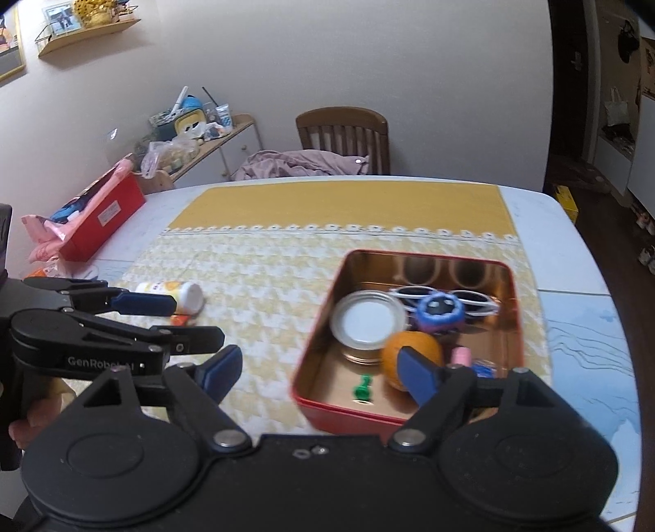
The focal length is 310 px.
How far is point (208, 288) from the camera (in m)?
0.436
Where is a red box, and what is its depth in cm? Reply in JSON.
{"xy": [102, 217], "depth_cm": 66.0}
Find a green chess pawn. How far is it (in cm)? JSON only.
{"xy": [362, 389], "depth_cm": 25.8}
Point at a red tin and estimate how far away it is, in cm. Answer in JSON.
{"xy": [328, 311], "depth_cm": 29.7}
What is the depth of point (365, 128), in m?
1.039
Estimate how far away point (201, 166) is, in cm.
94.0
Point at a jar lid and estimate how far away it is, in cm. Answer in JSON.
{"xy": [367, 321], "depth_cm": 30.3}
